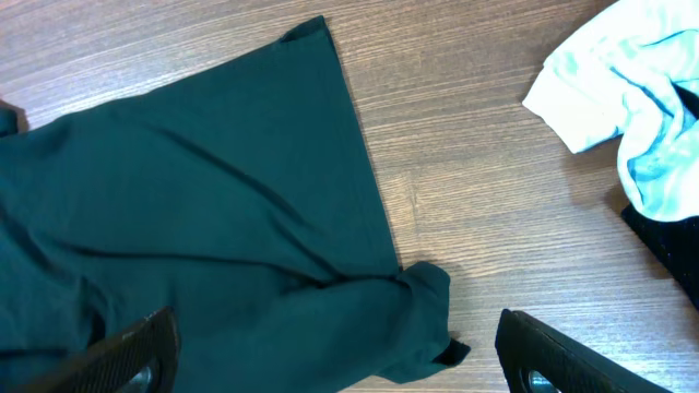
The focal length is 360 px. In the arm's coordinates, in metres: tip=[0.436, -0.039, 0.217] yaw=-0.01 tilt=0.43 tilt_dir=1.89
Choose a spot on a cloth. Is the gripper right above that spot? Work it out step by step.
Cloth: at (603, 96)
Spot straight below the gripper: (384, 230)
Error right in the picture ≈ 0.157 m
Error up in the picture ≈ 0.104 m
Picture right, in the arm's axes = (cos(yaw), sin(yaw)) = (cos(-0.01), sin(-0.01)) = (1.000, -0.010)
Picture up, in the arm's axes = (-sin(yaw), cos(yaw)) = (0.010, 1.000)
Move = error right × picture right + error up × picture up = 0.157 × (1.000, -0.010) + 0.104 × (0.010, 1.000) = (0.158, 0.102) m
New position = tip + move = (0.436, -0.039) + (0.158, 0.102) = (0.594, 0.063) m
Distance to move = √(0.158² + 0.102²) = 0.188 m
Lined up (within 0.02 m)? 0.188 ≥ 0.02, so no
